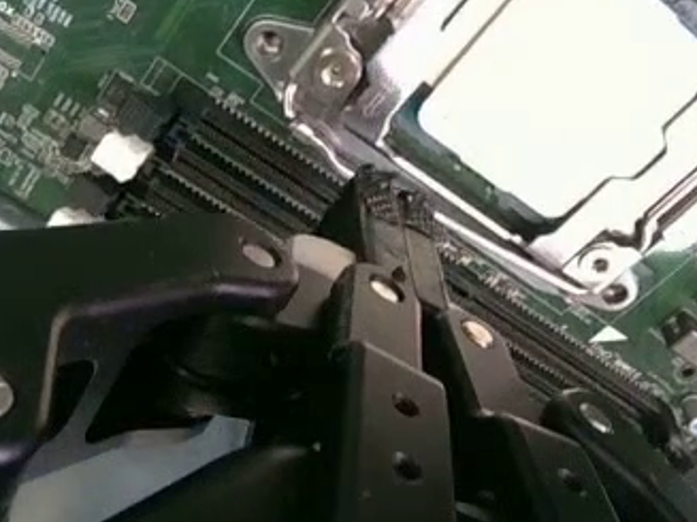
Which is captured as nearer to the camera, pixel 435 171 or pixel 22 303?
pixel 22 303

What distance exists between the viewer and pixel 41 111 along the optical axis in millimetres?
169

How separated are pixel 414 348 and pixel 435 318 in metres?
0.02

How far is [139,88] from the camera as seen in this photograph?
0.542ft

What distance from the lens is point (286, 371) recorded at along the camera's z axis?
0.369 ft

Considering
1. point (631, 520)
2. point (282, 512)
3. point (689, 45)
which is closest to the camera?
point (282, 512)

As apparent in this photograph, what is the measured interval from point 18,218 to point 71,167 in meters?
0.02

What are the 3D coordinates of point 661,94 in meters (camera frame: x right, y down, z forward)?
(0.057, -0.030, 0.157)

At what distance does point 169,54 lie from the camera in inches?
6.37

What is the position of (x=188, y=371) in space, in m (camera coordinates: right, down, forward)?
(-0.020, 0.014, 0.107)

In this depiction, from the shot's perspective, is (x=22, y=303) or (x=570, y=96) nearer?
(x=22, y=303)

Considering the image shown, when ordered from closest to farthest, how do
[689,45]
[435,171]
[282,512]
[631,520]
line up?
[282,512] < [631,520] < [689,45] < [435,171]

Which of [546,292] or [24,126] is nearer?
[24,126]

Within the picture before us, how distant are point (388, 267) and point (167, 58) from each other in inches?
2.55

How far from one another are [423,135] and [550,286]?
0.05 metres

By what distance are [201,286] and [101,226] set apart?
1.4cm

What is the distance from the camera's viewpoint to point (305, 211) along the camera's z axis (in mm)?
179

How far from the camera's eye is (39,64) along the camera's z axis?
0.536ft

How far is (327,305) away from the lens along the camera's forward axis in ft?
0.39

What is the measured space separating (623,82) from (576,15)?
0.02 meters

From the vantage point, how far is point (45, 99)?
167mm

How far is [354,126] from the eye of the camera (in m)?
0.16

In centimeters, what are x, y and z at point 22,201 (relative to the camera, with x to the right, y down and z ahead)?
(-7.1, -1.3, 18.2)
